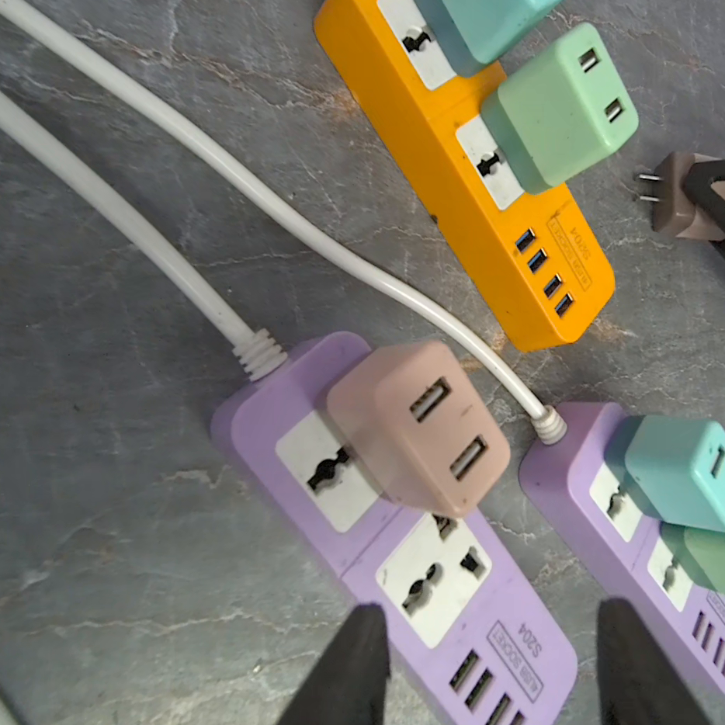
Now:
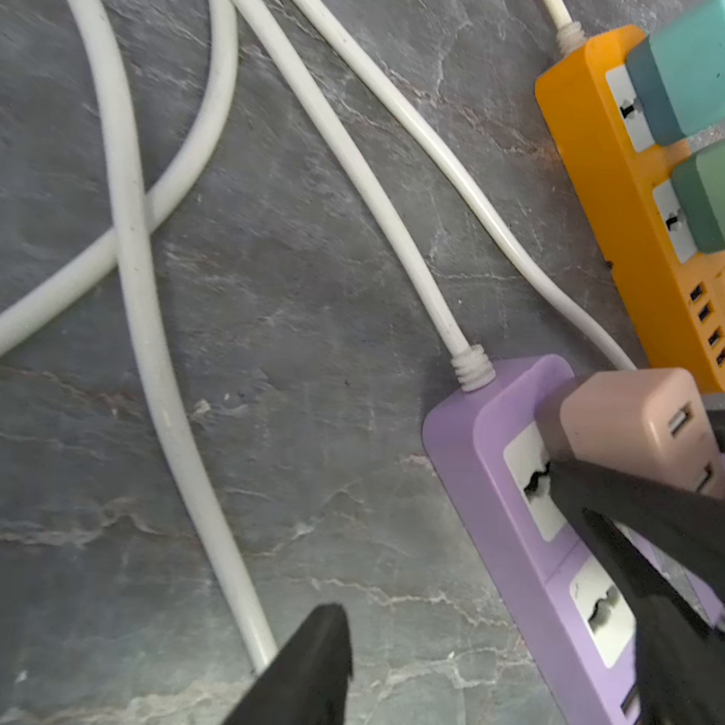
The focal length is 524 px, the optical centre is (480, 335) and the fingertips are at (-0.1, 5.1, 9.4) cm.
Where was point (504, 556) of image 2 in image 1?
[312, 554]
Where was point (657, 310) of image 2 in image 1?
[486, 265]
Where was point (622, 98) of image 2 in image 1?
[404, 27]
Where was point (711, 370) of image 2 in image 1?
[548, 323]
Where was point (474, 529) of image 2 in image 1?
[285, 530]
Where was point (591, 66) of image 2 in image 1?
out of view
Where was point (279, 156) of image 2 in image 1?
out of view
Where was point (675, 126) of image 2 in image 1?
[468, 53]
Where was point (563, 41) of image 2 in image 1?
out of view
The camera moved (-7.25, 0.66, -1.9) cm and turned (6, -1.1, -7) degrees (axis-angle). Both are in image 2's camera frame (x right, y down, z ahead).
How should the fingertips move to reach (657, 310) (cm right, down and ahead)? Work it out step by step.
In image 1: (486, 265)
Lens distortion: small
Without the rotation = (486, 265) rotated by (-6, 1.1, 7) degrees = (501, 322)
Parallax in x = 501 - 657 = -156 px
Pixels from centre = 501 - 480 = 21 px
Depth = (focal length · move right - pixels from centre · move ahead) / parallax = (524 · (-7.25) - 21 · (-1.9)) / (-156) = (-3799 - (-39.9)) / (-156) = -3759.1 / (-156) = 24.1 cm
Right of the camera = (x - centre x) · depth / focal length = (657 - 480) · 24.1 / 524 = 8.1 cm
Down from the camera = (y - centre y) · depth / focal length = (310 - 335) · 24.1 / 524 = -1.1 cm
From the fingertips = (right, down, depth) - fingertips = (8.1, -1.1, 24.1) - (-0.1, 5.1, 9.4) = (8.2, -6.2, 14.7) cm
Between the fingers? no
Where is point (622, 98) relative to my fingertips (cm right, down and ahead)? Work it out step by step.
In image 1: (404, 27)
Lens distortion: small
Without the rotation = (404, 27) rotated by (-6, 1.1, 7) degrees = (451, 91)
Parallax in x = 451 - 622 = -171 px
Pixels from centre = 451 - 480 = -29 px
Depth = (focal length · move right - pixels from centre · move ahead) / parallax = (524 · (-7.25) - (-29) · (-1.9)) / (-171) = (-3799 - 55.1) / (-171) = -3854.1 / (-171) = 22.5 cm
Right of the camera ≈ 6.1 cm
Down from the camera ≈ -9.6 cm
From the fingertips = (right, down, depth) - fingertips = (6.1, -9.6, 22.5) - (-0.1, 5.1, 9.4) = (6.2, -14.7, 13.1) cm
Between the fingers? no
